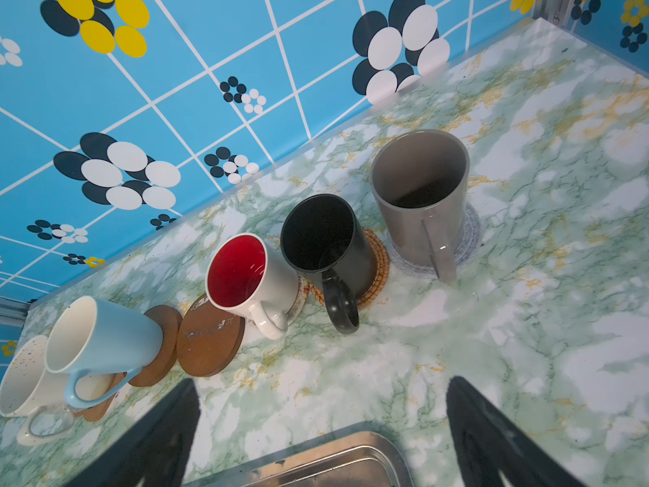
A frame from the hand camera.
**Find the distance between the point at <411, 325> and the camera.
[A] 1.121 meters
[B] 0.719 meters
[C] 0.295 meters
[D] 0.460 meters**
[C]

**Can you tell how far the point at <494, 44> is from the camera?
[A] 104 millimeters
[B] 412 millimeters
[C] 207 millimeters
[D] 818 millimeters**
[B]

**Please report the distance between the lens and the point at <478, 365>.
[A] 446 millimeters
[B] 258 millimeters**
[B]

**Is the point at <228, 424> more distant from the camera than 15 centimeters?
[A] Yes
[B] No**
[A]

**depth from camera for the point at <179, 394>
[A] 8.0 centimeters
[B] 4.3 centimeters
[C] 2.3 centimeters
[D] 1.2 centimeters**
[A]

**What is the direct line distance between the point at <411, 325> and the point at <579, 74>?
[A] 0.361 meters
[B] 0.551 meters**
[A]

